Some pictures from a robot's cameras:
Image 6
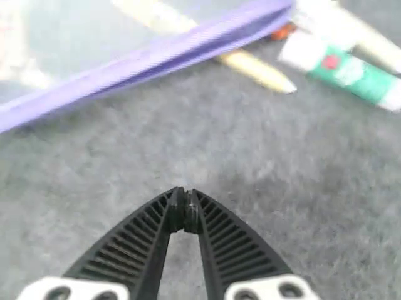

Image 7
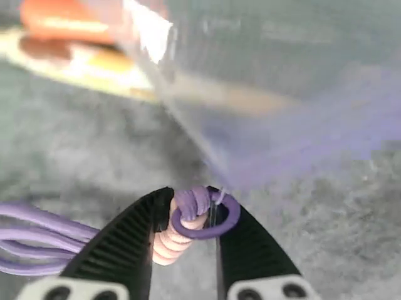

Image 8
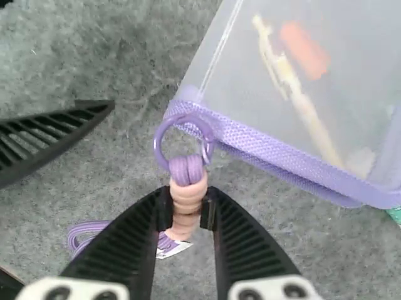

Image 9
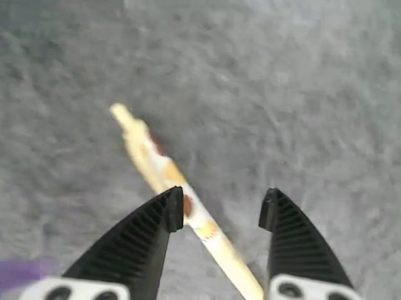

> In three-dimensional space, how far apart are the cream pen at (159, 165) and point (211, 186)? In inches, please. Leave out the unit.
1.1
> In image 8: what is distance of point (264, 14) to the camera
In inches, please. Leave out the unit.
7.4
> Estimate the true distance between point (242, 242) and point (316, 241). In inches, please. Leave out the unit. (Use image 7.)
4.0
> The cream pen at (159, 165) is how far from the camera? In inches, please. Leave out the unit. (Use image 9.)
5.1
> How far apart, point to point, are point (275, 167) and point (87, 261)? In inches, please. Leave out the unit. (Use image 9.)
3.5
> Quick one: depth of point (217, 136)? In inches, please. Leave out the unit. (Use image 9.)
5.2
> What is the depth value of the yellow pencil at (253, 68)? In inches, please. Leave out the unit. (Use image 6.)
7.0
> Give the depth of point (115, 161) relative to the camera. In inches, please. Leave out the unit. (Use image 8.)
8.2
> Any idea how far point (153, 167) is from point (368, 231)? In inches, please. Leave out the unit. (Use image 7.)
5.4
